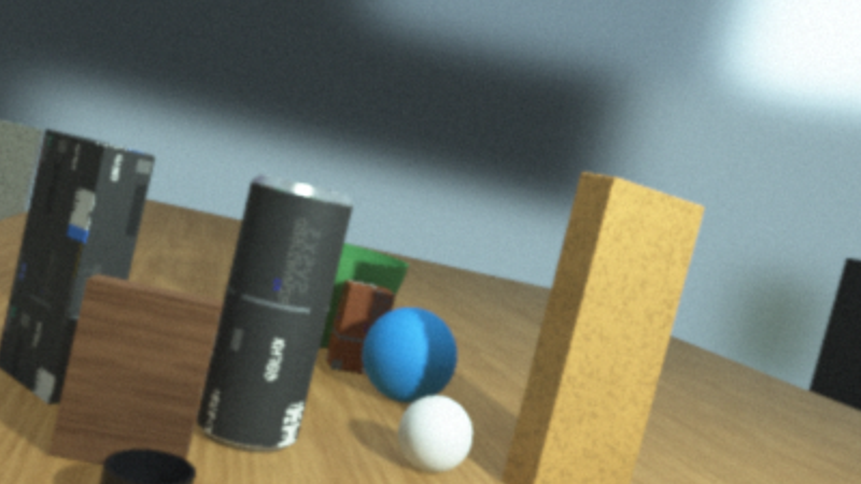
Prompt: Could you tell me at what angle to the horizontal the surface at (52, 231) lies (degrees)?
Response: 90°

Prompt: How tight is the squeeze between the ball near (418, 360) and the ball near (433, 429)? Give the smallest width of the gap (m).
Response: 0.069 m

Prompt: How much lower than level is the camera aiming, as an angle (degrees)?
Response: 3°

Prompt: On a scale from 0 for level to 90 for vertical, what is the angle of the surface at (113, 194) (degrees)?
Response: 90°

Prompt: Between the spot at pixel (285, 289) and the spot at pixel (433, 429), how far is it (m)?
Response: 0.106 m

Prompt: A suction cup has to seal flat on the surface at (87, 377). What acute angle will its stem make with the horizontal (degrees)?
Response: 0°

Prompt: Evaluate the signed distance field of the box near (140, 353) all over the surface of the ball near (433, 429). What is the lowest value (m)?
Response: 0.112 m

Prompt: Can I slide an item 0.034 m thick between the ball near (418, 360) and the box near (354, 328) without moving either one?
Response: No

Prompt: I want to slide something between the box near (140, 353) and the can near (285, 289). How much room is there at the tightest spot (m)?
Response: 0.032 m

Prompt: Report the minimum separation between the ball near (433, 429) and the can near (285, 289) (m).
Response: 0.052 m

